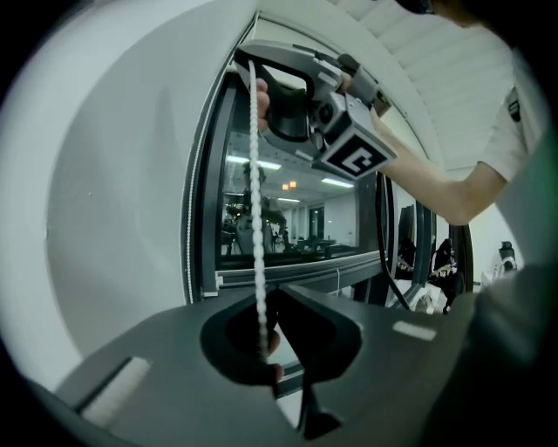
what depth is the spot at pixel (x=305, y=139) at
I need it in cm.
Depth: 11.7 centimeters.
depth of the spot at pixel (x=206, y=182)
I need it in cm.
25.9 centimeters.
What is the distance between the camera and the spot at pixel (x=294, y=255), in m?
I'd estimate 0.363 meters.
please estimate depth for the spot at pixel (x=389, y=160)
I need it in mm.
Depth: 91 millimeters.
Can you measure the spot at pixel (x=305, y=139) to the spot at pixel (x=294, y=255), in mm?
approx 303 millimeters
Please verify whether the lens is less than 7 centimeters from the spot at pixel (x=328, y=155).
no
